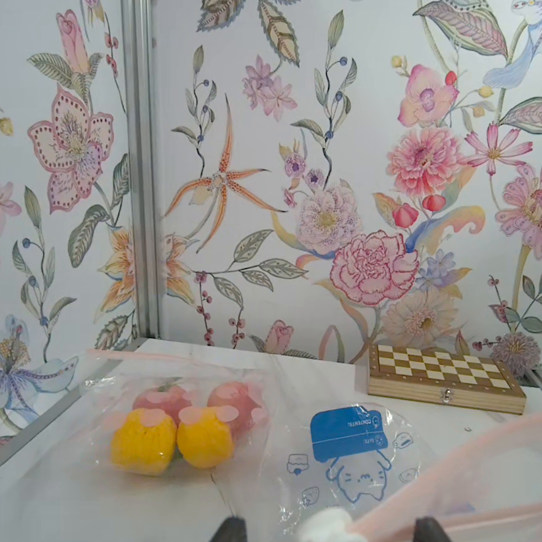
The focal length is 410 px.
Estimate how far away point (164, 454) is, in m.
0.42
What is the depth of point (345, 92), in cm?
67.7
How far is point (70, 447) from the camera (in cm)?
47.3
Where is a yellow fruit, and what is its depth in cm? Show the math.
Pixel: (145, 437)
Opposite edges: (113, 436), (174, 445)
Apparent size = sqrt((174 - 113)**2 + (445 - 436)**2) = 62 px
Actual size ~ 6.3 cm
Distance from the camera = focal length * actual size / apparent size = 410 * 6.3 / 62 = 41.7 cm
